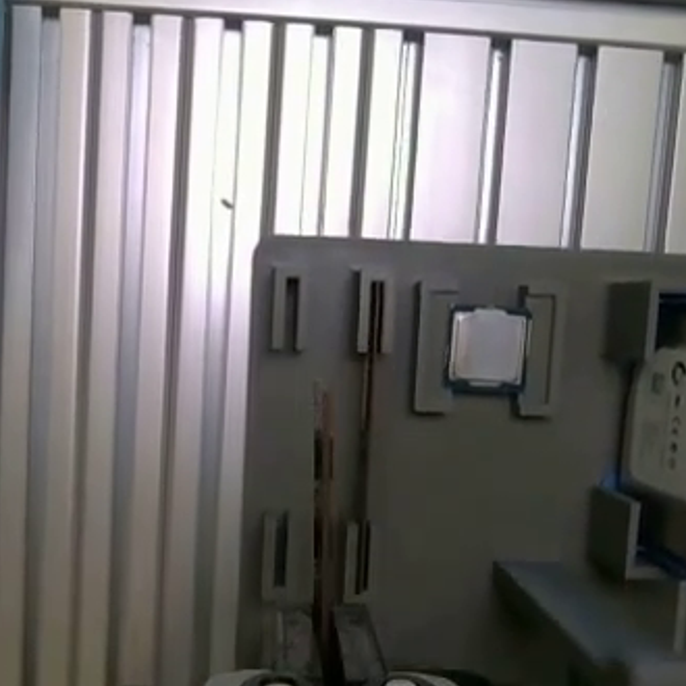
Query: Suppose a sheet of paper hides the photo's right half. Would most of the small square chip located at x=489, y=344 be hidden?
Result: yes
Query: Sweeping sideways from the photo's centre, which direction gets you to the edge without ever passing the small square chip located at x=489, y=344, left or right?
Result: left
